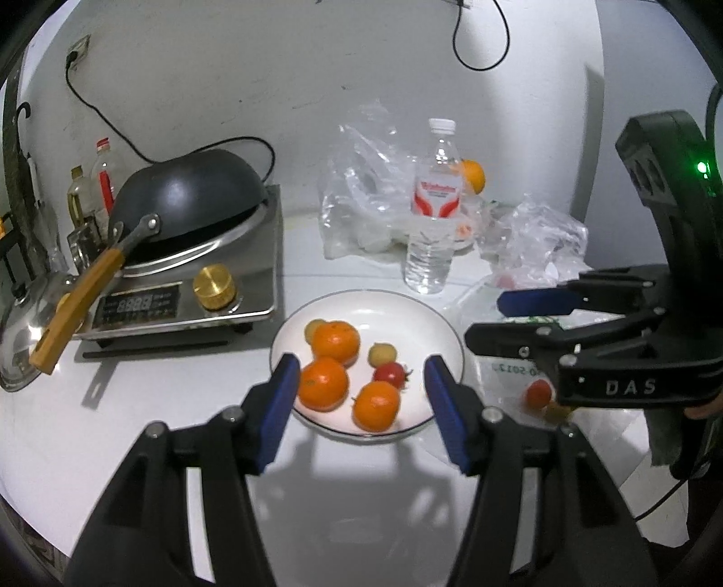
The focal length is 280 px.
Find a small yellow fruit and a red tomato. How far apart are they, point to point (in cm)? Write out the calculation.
Small yellow fruit: at (382, 353), depth ≈ 24.6 cm
Red tomato: at (392, 374), depth ≈ 22.3 cm
Offset in the image plane ≈ 1.4 cm
Depth offset = 24.6 - 22.3 = 2.3 cm
Total distance = √(offset in the image plane² + depth offset²) = √(1.4² + 2.3²) = 2.7 cm
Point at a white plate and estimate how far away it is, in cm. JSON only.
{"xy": [382, 316], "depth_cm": 30.6}
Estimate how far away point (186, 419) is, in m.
0.202
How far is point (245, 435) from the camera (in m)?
0.068
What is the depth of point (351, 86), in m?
0.485
